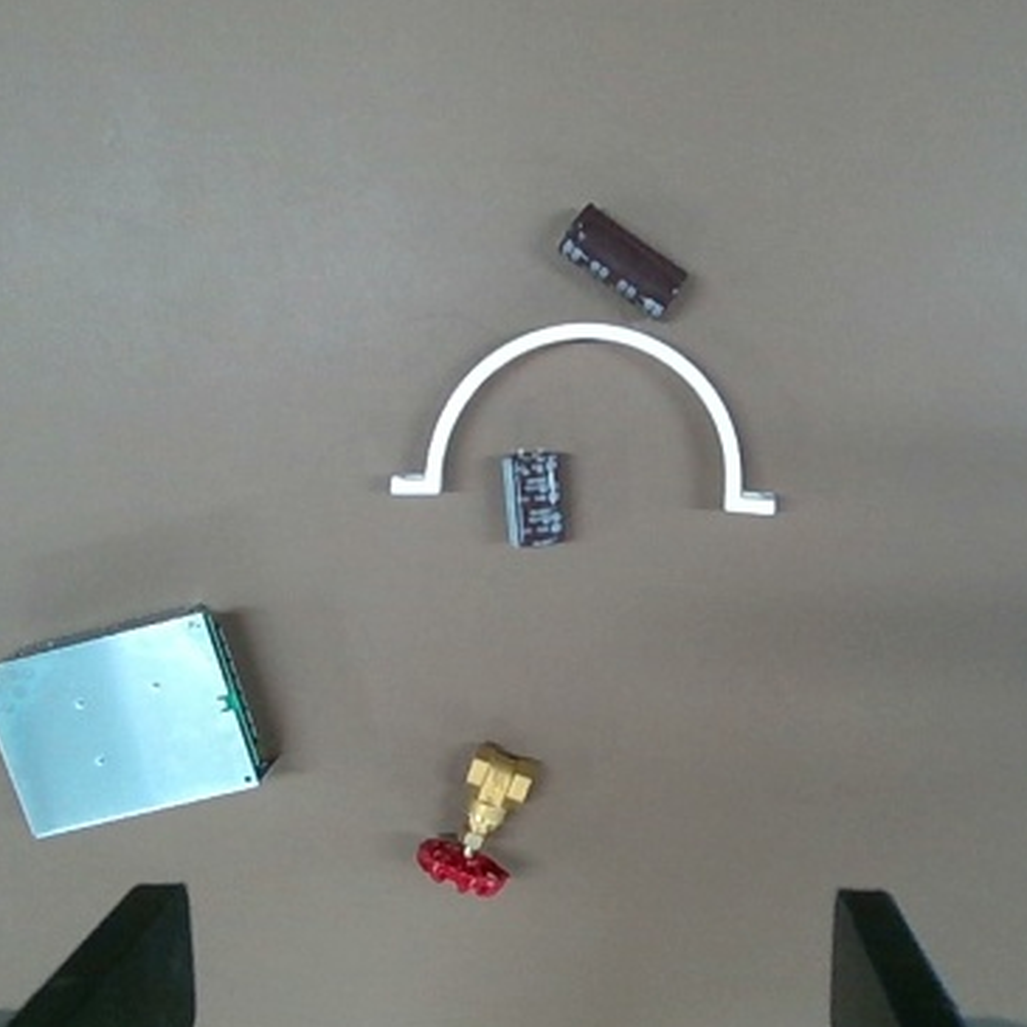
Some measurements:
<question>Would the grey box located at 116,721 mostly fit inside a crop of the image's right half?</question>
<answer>no</answer>
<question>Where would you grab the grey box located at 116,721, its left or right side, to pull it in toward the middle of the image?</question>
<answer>right</answer>
